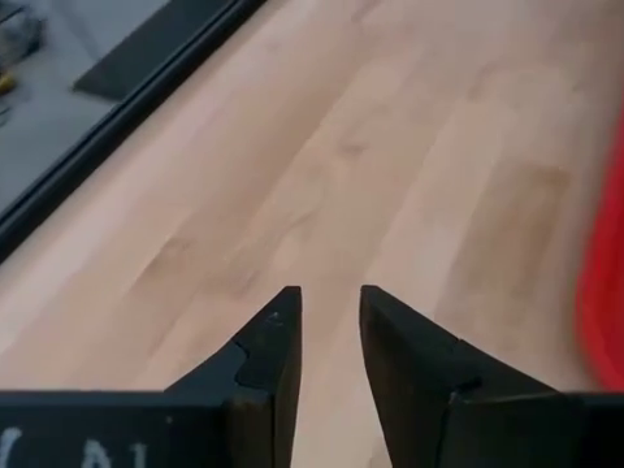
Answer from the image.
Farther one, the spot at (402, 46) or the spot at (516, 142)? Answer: the spot at (402, 46)
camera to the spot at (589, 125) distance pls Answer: 320 millimeters
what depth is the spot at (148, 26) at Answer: 2188 millimeters
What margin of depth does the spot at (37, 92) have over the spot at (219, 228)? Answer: 1682 millimeters
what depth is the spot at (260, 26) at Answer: 455 millimeters
